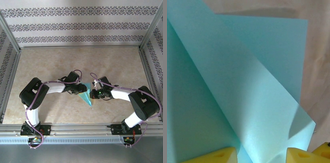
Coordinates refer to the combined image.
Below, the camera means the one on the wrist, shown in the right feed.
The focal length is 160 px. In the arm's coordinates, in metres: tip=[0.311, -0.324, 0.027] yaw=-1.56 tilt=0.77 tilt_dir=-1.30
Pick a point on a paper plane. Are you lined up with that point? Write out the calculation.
Paper plane: pixel (234, 100)
Going straight down, the gripper lands at: (256, 151)
Gap right in the picture ≈ -0.015 m
Gap up in the picture ≈ 0.036 m
Picture right, in the arm's axes = (cos(yaw), sin(yaw)) = (cos(-1.56), sin(-1.56)) = (0.011, -1.000)
Picture up, in the arm's axes = (-sin(yaw), cos(yaw)) = (1.000, 0.011)
Move = gap right · picture right + gap up · picture up = -0.015 · (0.011, -1.000) + 0.036 · (1.000, 0.011) = (0.036, 0.015) m
Target = tip + move = (0.311, -0.324) + (0.036, 0.015) = (0.347, -0.309) m
Distance to move = √(0.036² + 0.015²) = 0.039 m
Lined up (within 0.02 m)? 0.039 ≥ 0.02, so no
